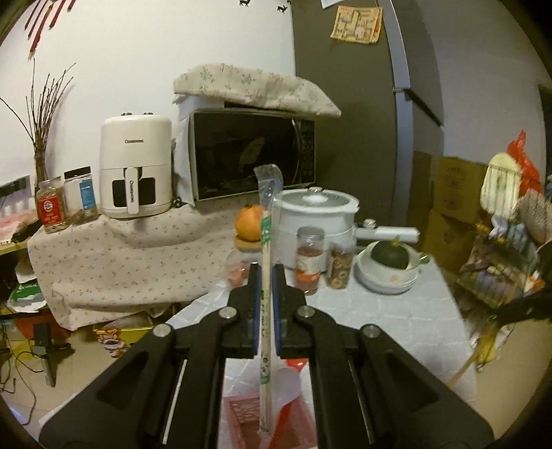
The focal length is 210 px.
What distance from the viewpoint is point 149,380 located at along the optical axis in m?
0.040

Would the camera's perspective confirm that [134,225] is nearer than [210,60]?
Yes

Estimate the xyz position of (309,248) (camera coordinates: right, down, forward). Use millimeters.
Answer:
(85, 61, 417)

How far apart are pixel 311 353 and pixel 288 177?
663 mm

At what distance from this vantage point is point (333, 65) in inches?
29.20

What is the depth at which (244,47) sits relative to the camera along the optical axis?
0.781 metres

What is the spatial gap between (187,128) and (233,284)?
413mm

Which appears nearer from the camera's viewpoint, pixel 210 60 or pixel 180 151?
pixel 180 151

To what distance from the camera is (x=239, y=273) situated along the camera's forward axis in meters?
0.436

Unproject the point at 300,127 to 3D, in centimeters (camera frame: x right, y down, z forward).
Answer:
(11.4, -30.7, 67.2)

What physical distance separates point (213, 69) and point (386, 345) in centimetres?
60.7

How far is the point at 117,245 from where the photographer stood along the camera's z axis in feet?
1.562

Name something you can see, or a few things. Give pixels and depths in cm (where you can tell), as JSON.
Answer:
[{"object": "pink utensil holder", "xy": [241, 419]}, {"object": "microwave", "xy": [253, 153], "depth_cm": 60.3}]

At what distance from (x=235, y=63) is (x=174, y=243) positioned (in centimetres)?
82.8

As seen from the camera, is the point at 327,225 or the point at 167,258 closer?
the point at 327,225

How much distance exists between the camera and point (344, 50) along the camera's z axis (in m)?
0.663

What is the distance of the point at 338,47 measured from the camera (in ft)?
2.228

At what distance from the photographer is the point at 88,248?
423mm
